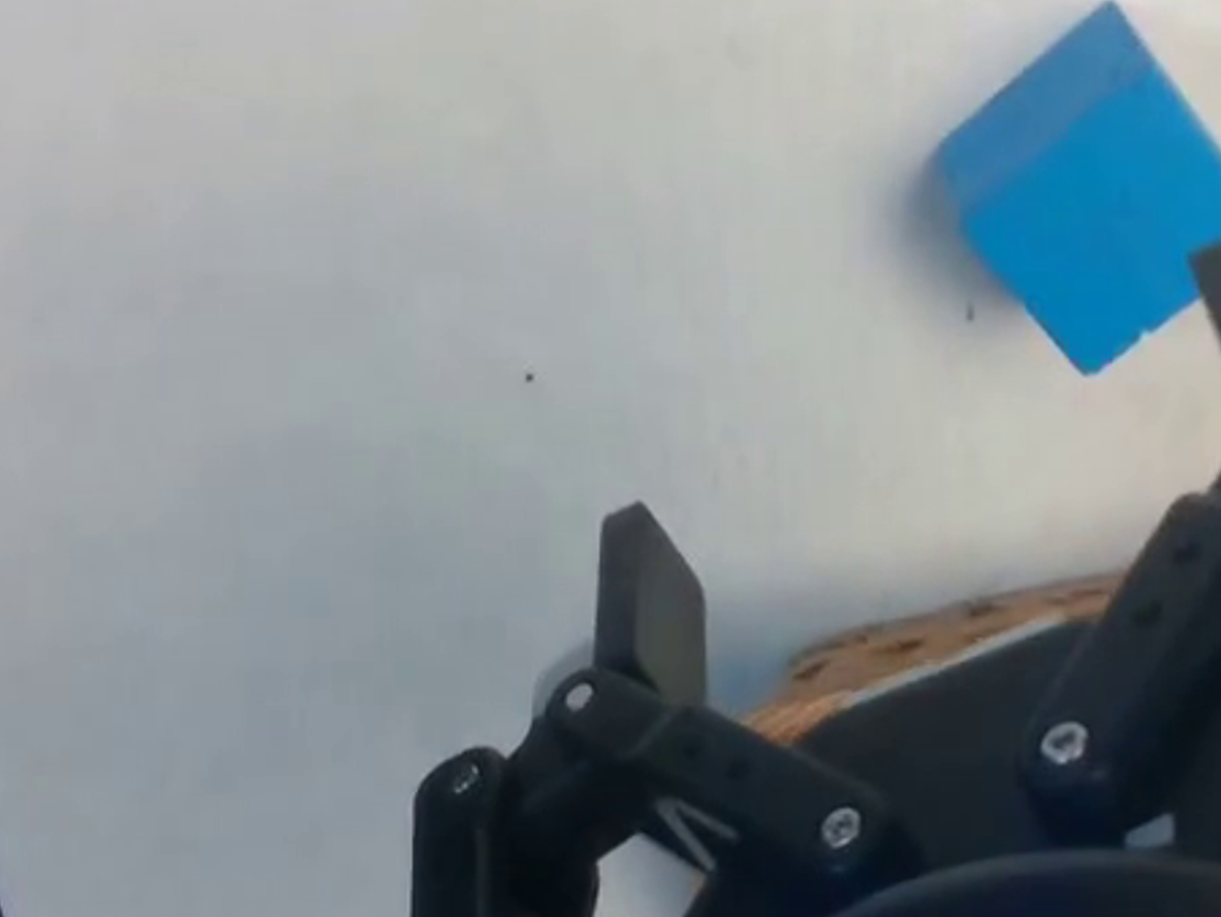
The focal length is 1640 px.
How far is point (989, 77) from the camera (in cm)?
38.2
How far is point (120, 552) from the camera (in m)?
0.463
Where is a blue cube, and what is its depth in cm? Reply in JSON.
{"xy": [1108, 188], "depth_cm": 34.2}
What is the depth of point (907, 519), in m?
0.450
